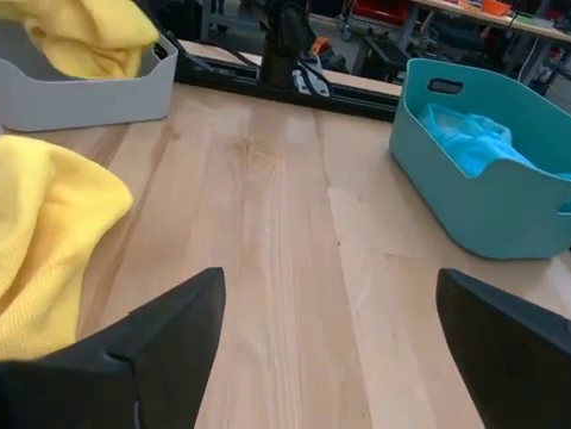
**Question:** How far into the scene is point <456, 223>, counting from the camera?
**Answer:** 0.400 meters

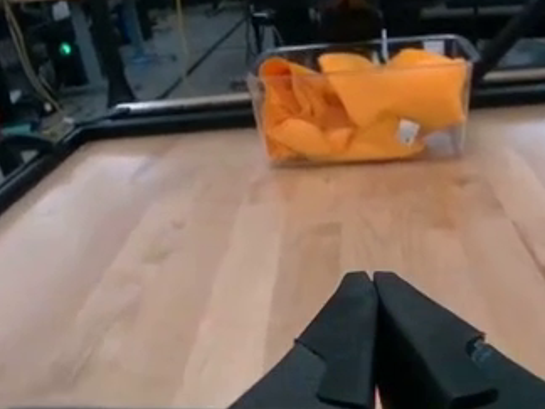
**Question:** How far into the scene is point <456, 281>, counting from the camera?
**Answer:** 0.374 meters

